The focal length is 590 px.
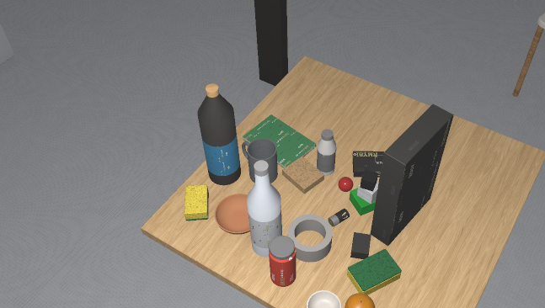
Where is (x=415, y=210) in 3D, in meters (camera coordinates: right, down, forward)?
(0.359, 0.142, 1.462)

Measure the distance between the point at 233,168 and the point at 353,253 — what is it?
1.254 feet

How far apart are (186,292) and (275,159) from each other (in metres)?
1.000

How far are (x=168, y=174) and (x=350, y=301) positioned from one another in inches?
61.92

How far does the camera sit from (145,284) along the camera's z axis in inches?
91.74

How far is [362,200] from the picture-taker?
4.840ft

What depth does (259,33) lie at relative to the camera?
285.4cm

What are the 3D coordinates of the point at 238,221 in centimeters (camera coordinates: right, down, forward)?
(-8.5, 17.2, 148.9)

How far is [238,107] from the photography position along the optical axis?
296.6 cm

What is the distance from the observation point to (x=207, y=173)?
1601 millimetres

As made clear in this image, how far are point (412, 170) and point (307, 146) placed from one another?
43.4 centimetres

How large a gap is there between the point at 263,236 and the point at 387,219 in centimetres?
29.2

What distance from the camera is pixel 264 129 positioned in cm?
168.4

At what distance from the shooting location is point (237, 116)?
2923mm

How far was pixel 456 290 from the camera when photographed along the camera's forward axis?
1345 mm

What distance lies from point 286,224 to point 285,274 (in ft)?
0.616

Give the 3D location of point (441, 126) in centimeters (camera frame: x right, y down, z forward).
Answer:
(36.6, -5.9, 126.0)

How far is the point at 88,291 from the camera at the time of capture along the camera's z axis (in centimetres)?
232.1
